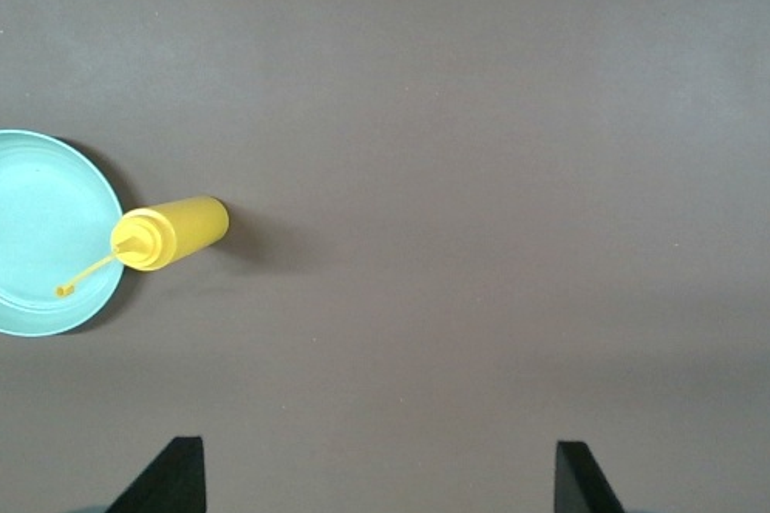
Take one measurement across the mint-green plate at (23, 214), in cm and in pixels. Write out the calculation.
Actual size ≈ 19.5 cm
Opposite edges: (24, 132), (24, 334)
Apparent size = 334 - 132 = 202 px
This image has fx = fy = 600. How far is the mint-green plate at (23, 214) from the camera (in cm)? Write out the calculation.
Distance from the camera = focal length × actual size / apparent size = 600 × 19.5 / 202 = 57.9 cm
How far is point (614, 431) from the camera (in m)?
0.612
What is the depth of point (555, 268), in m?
0.588
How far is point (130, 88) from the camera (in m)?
0.564
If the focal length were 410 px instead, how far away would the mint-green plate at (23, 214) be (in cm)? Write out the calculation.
Distance from the camera = focal length × actual size / apparent size = 410 × 19.5 / 202 = 39.6 cm
